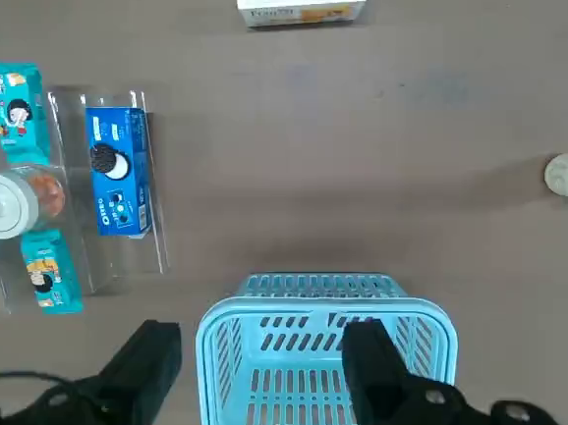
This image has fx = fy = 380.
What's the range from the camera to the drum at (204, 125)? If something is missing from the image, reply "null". null
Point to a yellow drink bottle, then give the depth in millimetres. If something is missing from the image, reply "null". null
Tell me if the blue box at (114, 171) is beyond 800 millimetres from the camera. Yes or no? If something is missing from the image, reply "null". no
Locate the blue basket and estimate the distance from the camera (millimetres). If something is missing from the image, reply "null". (324, 285), 579 millimetres
